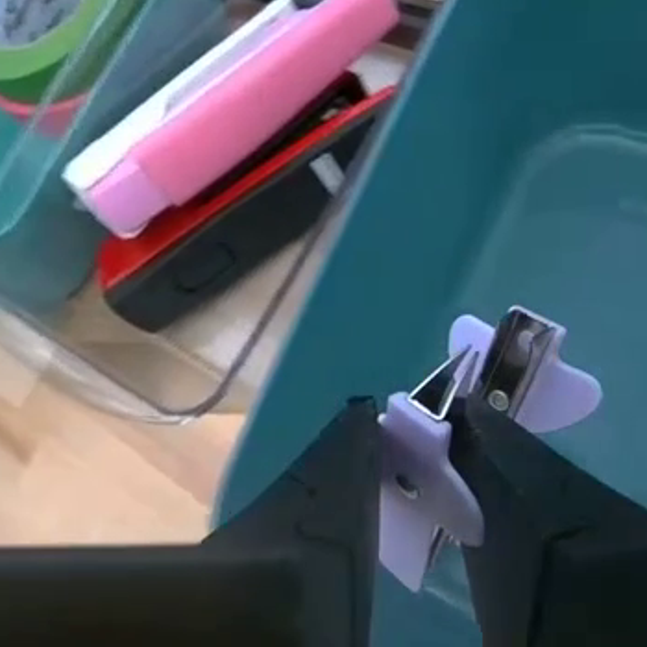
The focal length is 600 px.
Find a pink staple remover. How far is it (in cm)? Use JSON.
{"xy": [239, 109], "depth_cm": 27.7}
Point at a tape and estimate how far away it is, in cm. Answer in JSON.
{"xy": [17, 21], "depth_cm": 32.9}
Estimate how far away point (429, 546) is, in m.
0.108
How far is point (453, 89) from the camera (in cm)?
22.1
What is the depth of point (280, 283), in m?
0.325
